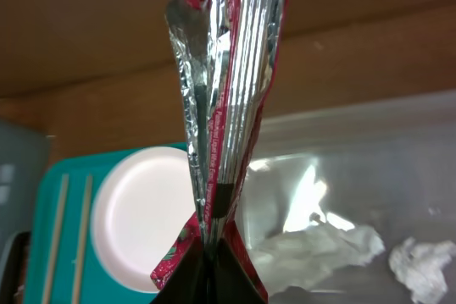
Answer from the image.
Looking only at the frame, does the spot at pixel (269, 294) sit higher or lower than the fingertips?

lower

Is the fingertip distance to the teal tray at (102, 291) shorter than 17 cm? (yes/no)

no

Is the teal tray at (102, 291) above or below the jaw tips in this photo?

below

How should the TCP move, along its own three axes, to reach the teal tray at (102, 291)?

left: 14.9 cm, down: 26.5 cm and forward: 19.2 cm

